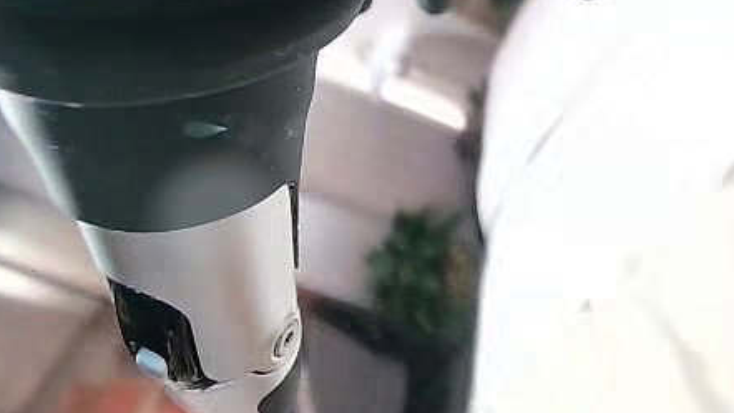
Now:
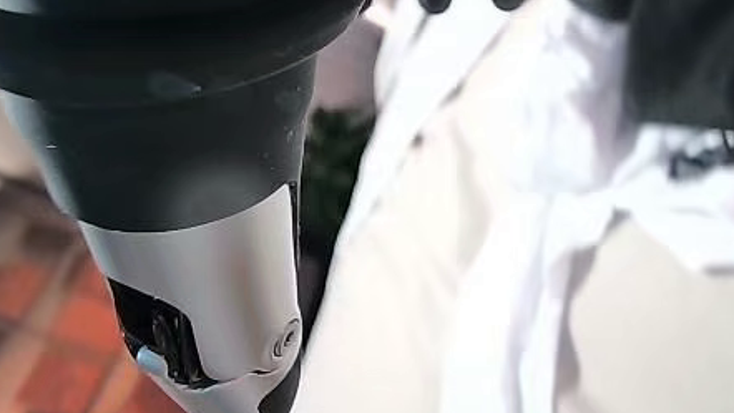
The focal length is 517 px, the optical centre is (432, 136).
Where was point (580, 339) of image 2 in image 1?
out of view
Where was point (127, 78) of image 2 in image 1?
on the gripper
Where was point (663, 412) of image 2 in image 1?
out of view
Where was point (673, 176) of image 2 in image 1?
out of view
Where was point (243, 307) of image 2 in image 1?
on the gripper
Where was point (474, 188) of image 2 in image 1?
[722, 400]
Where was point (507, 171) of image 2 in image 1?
out of view
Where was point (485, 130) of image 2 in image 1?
[717, 330]
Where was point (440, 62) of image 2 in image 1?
[601, 216]
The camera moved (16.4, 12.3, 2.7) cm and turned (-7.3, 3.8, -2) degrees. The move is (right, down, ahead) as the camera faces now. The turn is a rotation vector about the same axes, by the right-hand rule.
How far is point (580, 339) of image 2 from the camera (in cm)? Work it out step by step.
In image 1: out of view, so can't triangulate
Depth by eye ~ 28.4 cm
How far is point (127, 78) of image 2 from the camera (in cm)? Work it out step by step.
In image 1: it moves with the camera, so can't triangulate
Depth by eye ~ 4.9 cm
